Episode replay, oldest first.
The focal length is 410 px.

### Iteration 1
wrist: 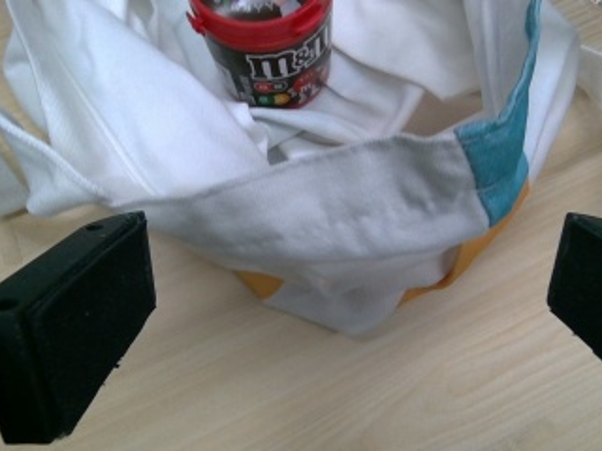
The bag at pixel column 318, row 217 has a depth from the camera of 13 cm.
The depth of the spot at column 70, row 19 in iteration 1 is 19 cm.

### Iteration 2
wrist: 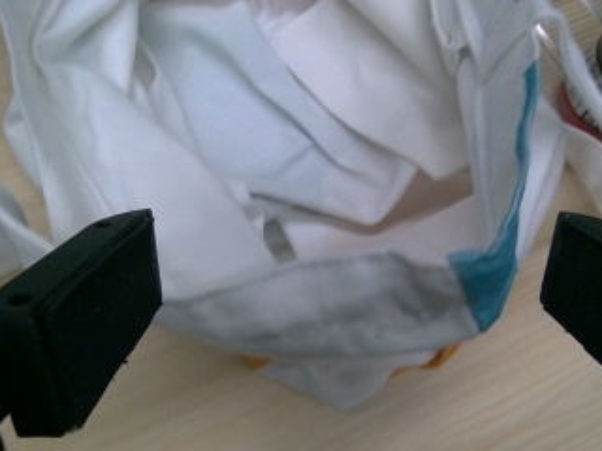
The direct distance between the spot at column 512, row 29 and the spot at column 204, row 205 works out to 14 cm.
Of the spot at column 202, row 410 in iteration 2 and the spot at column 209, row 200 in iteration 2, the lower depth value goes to the spot at column 209, row 200 in iteration 2.
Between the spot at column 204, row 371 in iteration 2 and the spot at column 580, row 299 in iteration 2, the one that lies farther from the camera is the spot at column 204, row 371 in iteration 2.
